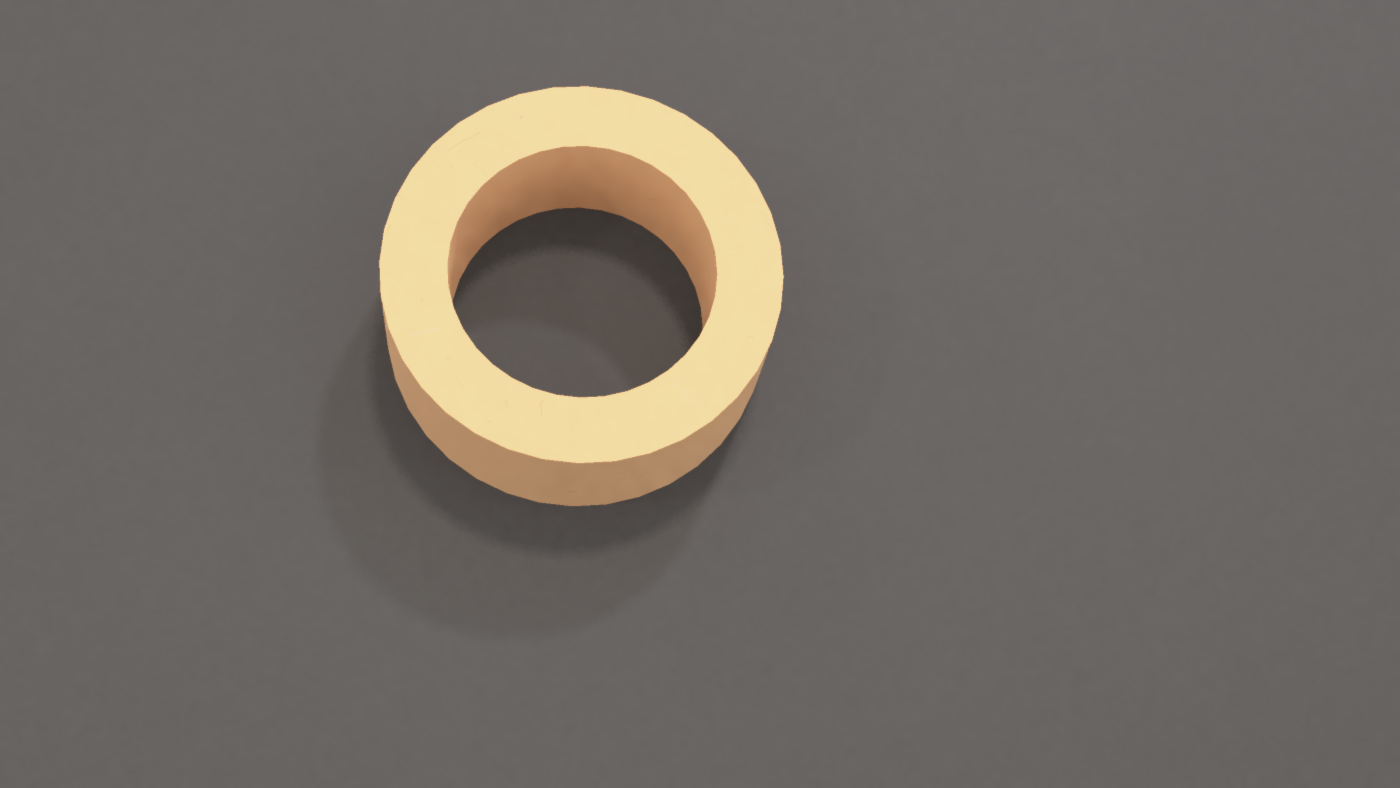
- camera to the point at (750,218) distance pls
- 26.0 centimeters.
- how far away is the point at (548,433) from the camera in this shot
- 24.9 centimeters.
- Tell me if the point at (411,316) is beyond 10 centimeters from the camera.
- Yes.
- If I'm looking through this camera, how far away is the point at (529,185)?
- 26.8 centimeters.
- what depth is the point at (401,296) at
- 25.3 centimeters.
